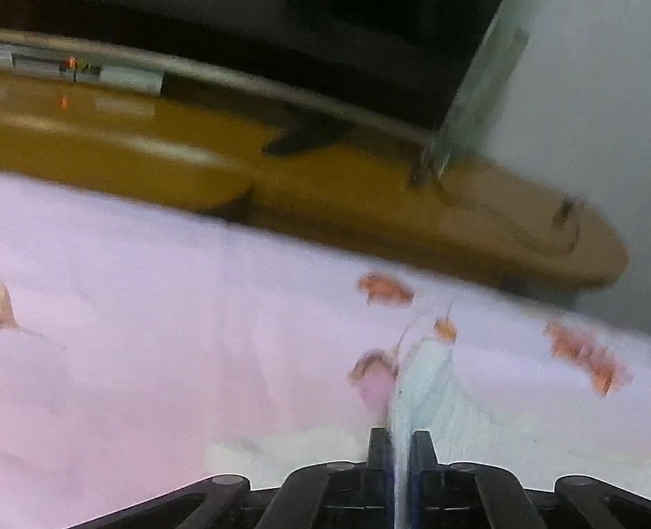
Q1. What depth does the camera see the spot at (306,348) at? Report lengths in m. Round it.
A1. 0.25 metres

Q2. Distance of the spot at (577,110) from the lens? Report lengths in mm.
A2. 984 millimetres

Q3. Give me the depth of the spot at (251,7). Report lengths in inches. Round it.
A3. 26 inches

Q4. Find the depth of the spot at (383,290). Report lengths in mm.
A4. 322 millimetres

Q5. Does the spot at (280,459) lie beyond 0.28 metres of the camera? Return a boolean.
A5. false

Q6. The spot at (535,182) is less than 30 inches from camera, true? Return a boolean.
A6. false

